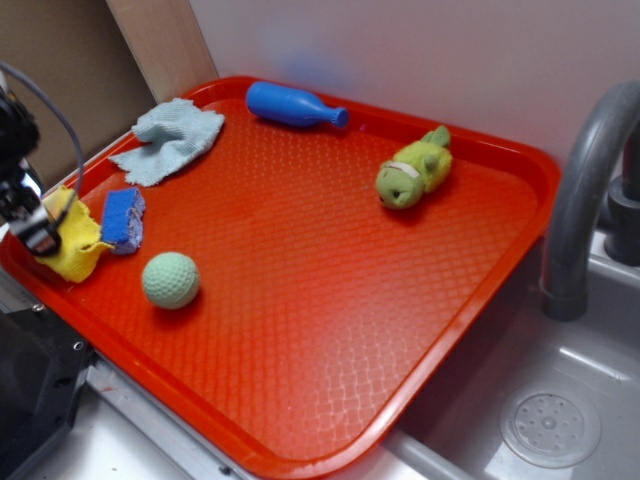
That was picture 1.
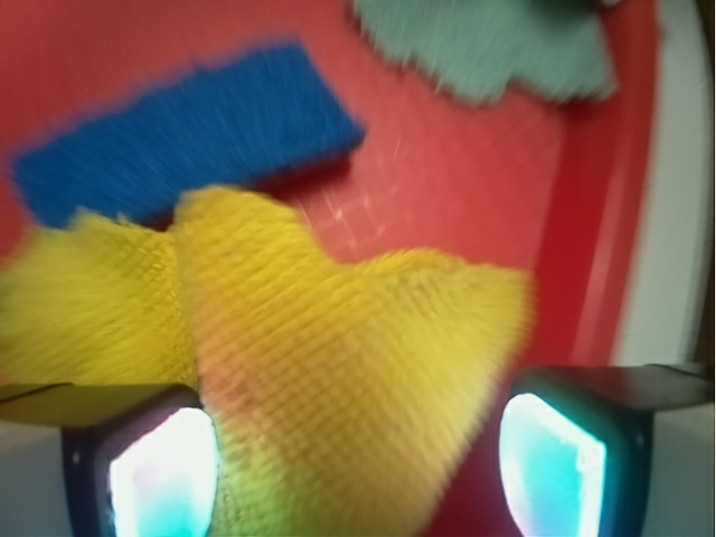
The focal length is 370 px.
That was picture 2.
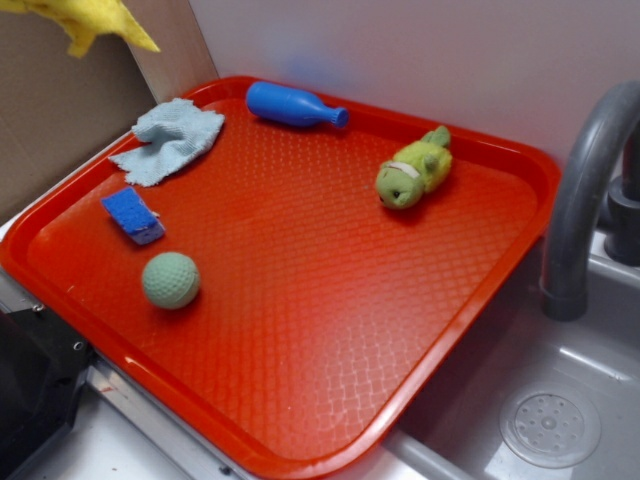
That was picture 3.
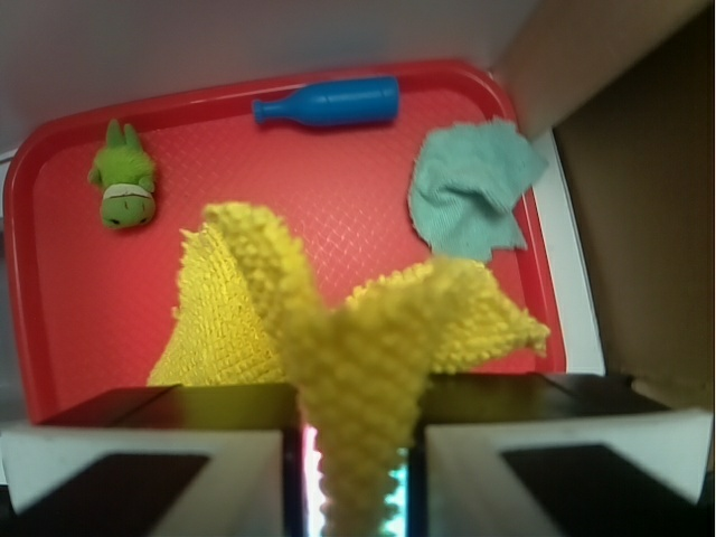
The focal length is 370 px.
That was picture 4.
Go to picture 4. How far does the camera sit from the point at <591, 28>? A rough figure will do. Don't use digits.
seven inches
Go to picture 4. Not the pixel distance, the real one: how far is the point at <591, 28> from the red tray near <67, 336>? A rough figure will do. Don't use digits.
sixteen inches
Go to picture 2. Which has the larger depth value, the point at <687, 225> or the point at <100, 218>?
the point at <687, 225>
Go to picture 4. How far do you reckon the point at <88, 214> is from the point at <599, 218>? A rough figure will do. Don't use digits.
sixteen inches
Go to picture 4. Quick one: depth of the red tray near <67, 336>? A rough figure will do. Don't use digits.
eleven inches
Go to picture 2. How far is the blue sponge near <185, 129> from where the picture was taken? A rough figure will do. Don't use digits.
three inches
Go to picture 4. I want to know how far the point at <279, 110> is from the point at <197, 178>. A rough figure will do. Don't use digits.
three inches
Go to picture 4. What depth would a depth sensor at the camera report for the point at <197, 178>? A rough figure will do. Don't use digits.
eleven inches
